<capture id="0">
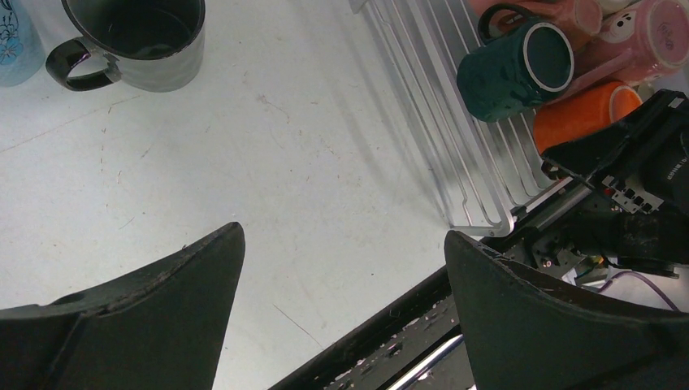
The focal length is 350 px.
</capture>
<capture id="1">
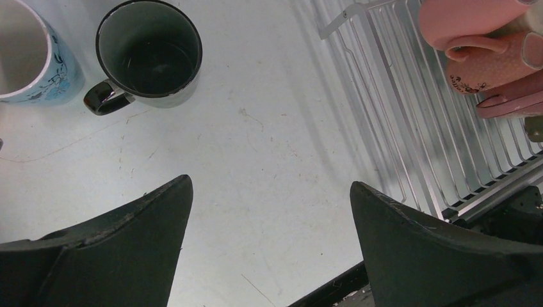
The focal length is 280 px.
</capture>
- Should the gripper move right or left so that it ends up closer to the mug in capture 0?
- left
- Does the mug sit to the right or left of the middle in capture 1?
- left
